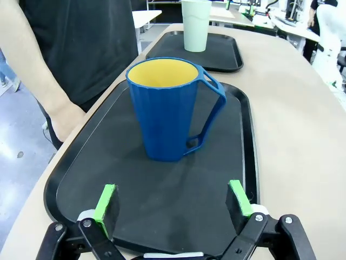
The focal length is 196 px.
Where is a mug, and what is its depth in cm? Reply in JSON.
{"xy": [168, 108], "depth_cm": 19.0}
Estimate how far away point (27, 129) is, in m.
1.545
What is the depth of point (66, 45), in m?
0.329
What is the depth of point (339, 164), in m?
0.244
